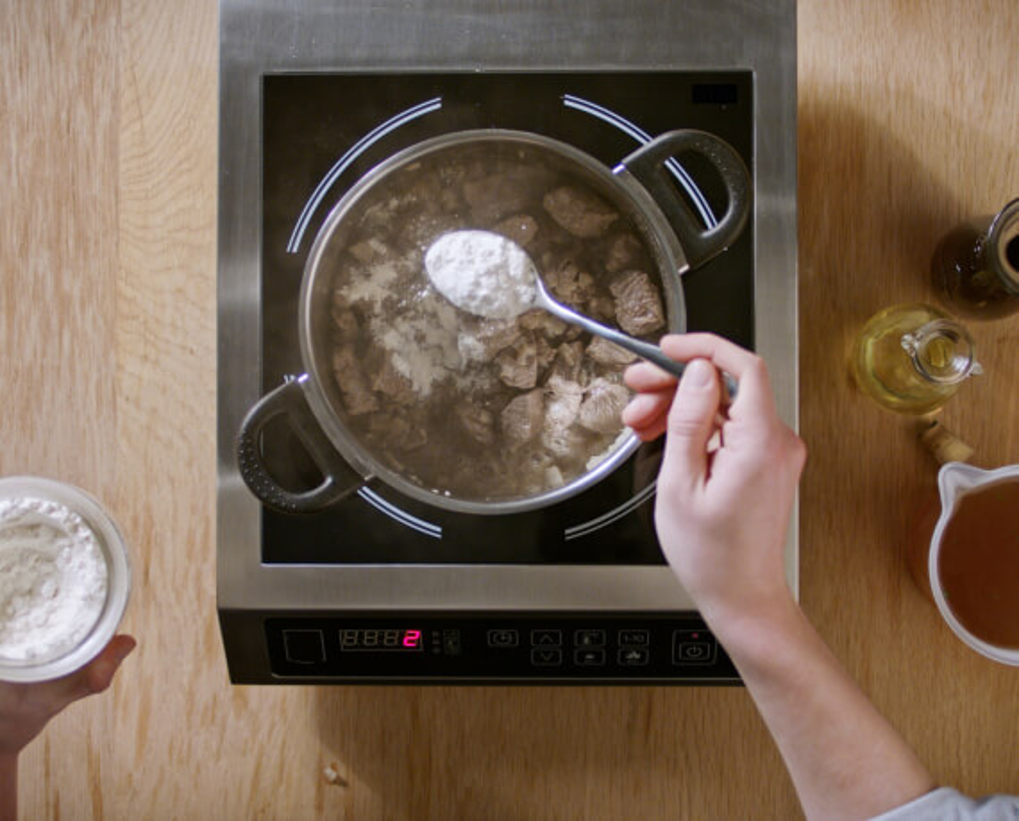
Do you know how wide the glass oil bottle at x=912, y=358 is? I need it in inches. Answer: Roughly 2.8 in
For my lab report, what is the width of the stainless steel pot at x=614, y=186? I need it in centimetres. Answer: Roughly 20.0 cm
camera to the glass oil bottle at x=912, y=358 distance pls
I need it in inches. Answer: Roughly 27.1 in
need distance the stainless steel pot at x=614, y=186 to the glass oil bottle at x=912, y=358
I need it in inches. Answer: Roughly 7.9 in
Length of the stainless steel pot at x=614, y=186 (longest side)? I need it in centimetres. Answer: Roughly 30.6 cm
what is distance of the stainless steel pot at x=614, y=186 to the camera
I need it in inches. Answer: Roughly 25.2 in
